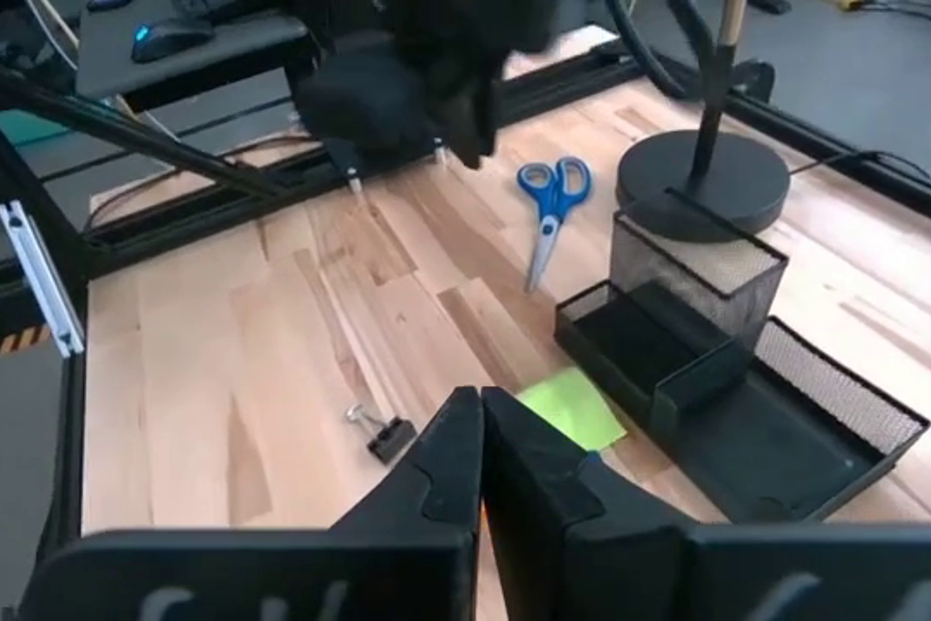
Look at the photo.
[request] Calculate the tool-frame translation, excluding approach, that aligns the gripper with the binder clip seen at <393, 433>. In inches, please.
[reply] 1.5 inches to the left; 6.5 inches down.
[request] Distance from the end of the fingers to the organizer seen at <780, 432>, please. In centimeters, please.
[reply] 34.2 centimeters.
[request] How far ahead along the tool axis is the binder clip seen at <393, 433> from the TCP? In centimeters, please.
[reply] 24.9 centimeters.
